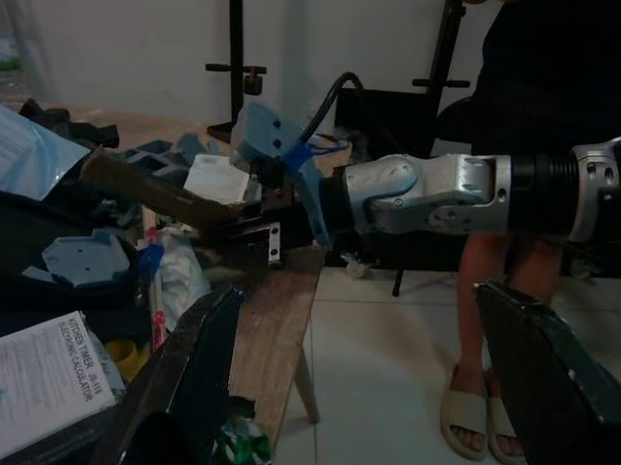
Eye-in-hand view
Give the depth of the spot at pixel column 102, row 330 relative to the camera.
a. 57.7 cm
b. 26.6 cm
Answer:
b
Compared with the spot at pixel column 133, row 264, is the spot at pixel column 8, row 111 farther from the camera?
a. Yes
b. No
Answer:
a
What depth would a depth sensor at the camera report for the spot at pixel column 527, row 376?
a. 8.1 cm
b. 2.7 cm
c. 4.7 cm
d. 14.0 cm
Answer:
a
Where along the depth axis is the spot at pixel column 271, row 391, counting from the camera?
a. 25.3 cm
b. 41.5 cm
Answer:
a
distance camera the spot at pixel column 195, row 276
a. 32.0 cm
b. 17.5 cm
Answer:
a
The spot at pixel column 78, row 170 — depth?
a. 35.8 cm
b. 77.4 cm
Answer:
a
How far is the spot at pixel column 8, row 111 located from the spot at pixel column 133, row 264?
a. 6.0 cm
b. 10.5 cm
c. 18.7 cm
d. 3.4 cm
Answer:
c
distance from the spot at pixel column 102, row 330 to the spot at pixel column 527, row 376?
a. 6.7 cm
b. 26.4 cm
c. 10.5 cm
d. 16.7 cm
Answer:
b
